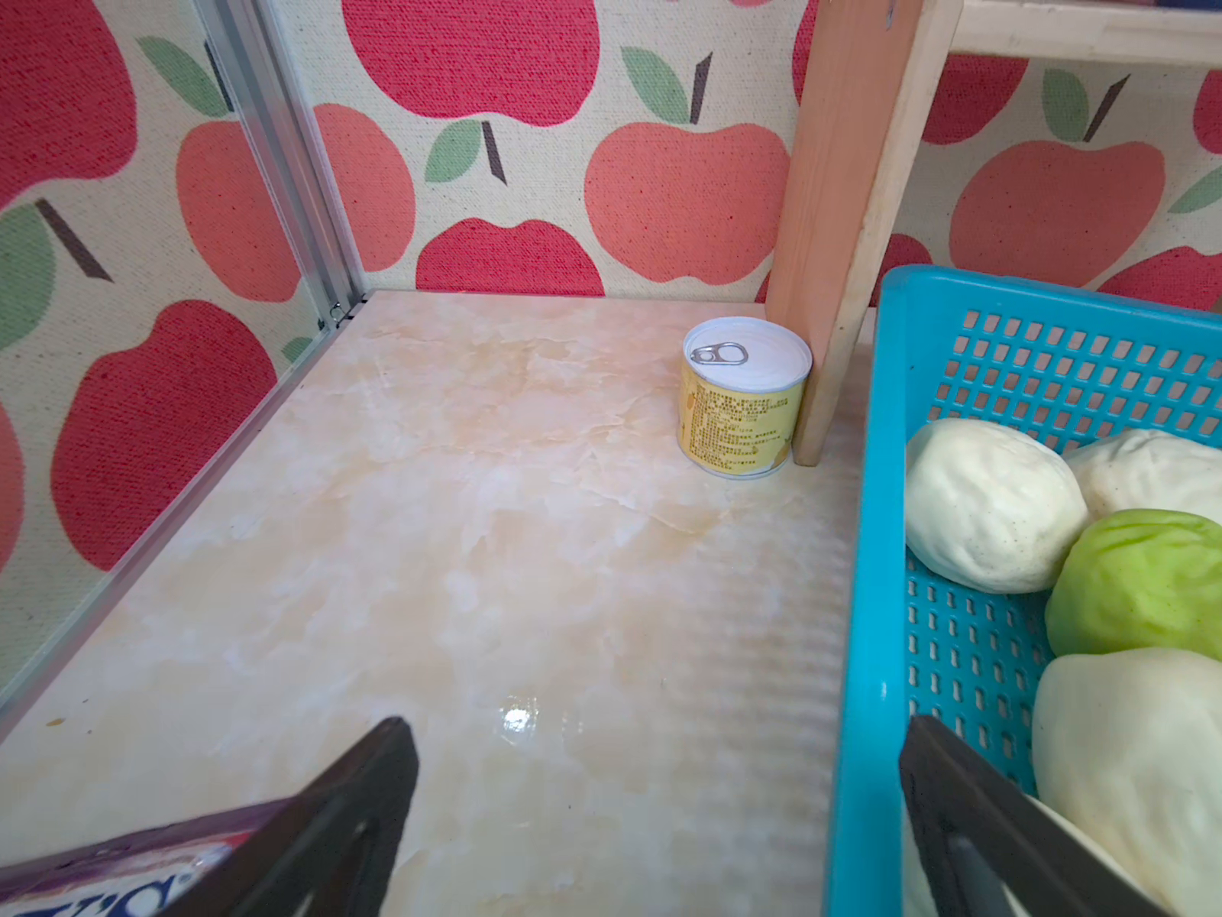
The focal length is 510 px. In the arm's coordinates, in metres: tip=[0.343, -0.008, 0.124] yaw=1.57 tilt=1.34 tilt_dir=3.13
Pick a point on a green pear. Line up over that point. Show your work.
Green pear: at (1158, 581)
Where the gripper would land: (650, 896)
Error right in the image ≈ 0.183 m
Error up in the image ≈ 0.072 m
Image right, in the arm's axes = (cos(yaw), sin(yaw)) = (cos(1.57), sin(1.57)) = (0.001, 1.000)
Image up, in the arm's axes = (-sin(yaw), cos(yaw)) = (-1.000, 0.001)
Move = error right × image right + error up × image up = 0.183 × (0.001, 1.000) + 0.072 × (-1.000, 0.001) = (-0.072, 0.183) m
New position = tip + move = (0.343, -0.008) + (-0.072, 0.183) = (0.271, 0.175) m
Length of the move = √((-0.072)² + 0.183²) = 0.197 m
Already lined up (within 0.02 m)? 0.197 ≥ 0.02, so no
